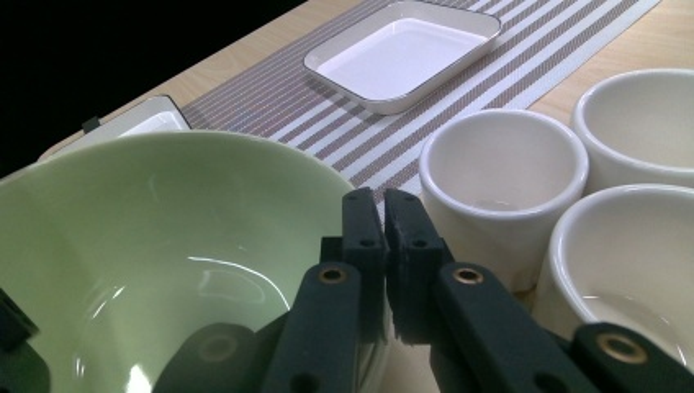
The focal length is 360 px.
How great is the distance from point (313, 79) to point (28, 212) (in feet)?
0.881

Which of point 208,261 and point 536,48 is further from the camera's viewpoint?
point 536,48

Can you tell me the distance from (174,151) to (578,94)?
0.267 meters

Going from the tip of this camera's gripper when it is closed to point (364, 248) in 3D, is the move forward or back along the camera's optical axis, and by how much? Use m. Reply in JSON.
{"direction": "back", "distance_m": 0.036}

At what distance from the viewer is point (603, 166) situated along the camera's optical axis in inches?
5.21

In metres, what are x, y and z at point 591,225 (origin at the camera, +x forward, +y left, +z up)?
(0.121, -0.084, -0.010)

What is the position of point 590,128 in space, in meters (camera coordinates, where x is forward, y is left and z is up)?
(0.150, -0.104, 0.028)

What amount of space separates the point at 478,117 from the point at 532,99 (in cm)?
12.8

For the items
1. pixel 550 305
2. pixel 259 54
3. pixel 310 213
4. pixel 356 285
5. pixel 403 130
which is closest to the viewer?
pixel 356 285

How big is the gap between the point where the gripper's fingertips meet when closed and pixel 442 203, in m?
0.039

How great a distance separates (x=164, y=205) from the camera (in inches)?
7.25

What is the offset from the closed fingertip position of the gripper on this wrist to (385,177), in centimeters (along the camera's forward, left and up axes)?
(13.5, -1.8, 1.9)

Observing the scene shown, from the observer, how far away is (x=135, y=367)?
0.529 ft

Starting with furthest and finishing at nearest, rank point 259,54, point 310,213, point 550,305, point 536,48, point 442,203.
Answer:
point 259,54 → point 536,48 → point 310,213 → point 442,203 → point 550,305

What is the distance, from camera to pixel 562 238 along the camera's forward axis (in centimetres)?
11.3

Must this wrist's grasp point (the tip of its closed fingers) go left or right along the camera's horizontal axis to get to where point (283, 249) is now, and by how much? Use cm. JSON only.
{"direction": "left", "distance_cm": 4.0}

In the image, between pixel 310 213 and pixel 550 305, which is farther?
pixel 310 213

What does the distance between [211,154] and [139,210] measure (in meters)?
0.047

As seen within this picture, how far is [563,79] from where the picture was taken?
0.870ft

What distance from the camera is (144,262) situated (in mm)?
181

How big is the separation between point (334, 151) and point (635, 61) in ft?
0.757

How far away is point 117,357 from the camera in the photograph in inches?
6.39

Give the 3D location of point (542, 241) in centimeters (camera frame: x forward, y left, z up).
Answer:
(13.3, -7.4, -1.7)

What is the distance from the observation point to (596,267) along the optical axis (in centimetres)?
13.3

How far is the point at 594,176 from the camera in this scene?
0.450ft

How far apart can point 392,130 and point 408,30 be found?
0.540 ft

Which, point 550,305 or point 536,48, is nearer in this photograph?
point 550,305
